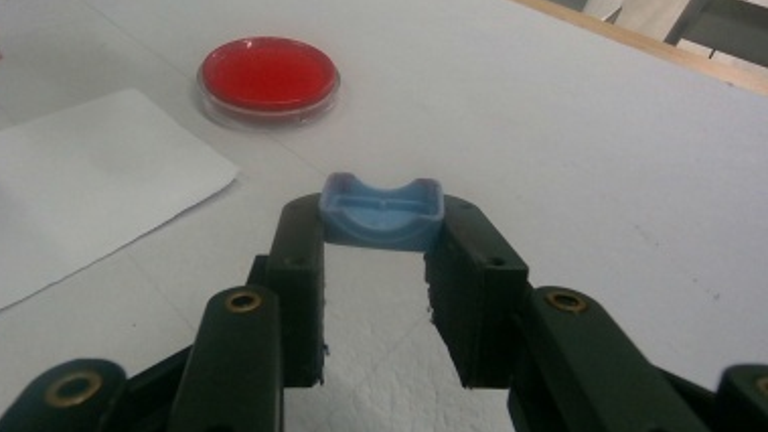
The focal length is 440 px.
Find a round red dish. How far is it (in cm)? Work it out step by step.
Location: (270, 76)
Edge pixels: (201, 76), (337, 76)
Apparent size = 337 - 201 = 136 px
Real size: about 7.5 cm
Depth = focal length * real size / apparent size = 440 * 7.5 / 136 = 24.3 cm
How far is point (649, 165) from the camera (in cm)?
24.2
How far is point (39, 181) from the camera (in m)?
0.20
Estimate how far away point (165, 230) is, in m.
0.18
